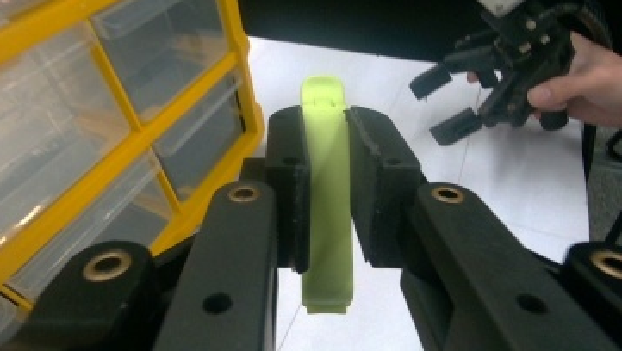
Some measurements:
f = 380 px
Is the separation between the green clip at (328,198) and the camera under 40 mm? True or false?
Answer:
false
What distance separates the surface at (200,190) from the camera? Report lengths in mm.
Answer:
Its depth is about 348 mm.
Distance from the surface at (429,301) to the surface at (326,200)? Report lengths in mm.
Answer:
roughly 41 mm
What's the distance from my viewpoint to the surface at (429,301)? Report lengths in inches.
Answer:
That's 3.0 in.
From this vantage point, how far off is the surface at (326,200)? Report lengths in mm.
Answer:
It's roughly 107 mm from the lens.
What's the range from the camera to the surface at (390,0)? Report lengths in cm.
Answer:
About 52.0 cm from the camera.
